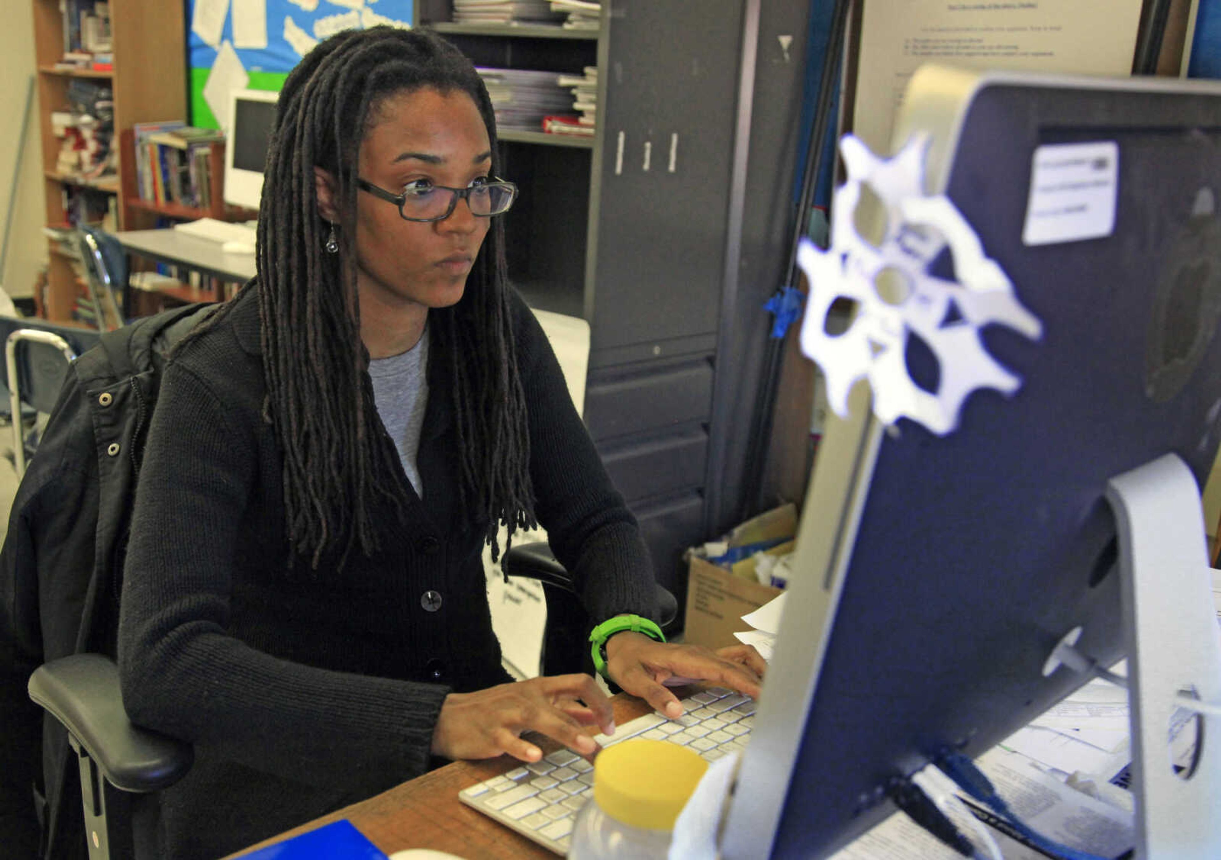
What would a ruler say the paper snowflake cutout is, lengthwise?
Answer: 160 mm
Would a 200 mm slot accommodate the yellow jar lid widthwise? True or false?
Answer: True
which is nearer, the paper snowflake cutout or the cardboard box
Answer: The paper snowflake cutout
